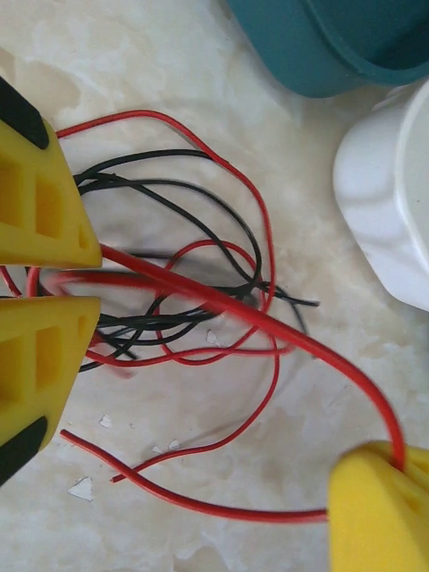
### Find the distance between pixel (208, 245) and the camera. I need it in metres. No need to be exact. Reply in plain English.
Measured from the camera, pixel (208, 245) is 0.21 m away.

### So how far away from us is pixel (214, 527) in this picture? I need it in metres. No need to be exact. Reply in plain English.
From the viewpoint of this photo, pixel (214, 527) is 0.24 m away.

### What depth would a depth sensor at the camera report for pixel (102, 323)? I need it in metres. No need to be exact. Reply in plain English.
Pixel (102, 323) lies at roughly 0.18 m from the camera.

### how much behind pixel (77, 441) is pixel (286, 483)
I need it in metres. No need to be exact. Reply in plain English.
Relative to pixel (77, 441), pixel (286, 483) is further back by 0.06 m.

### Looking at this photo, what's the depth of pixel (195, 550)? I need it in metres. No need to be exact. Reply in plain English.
Seen from the camera, pixel (195, 550) lies at a depth of 0.24 m.

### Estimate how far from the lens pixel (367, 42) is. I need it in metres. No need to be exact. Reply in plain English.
The depth at pixel (367, 42) is 0.22 m.

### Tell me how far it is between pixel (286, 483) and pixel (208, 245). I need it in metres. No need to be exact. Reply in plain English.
The segment joining pixel (286, 483) and pixel (208, 245) has a length of 0.19 m.

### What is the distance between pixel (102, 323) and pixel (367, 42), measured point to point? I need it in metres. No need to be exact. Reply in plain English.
The segment joining pixel (102, 323) and pixel (367, 42) has a length of 0.23 m.

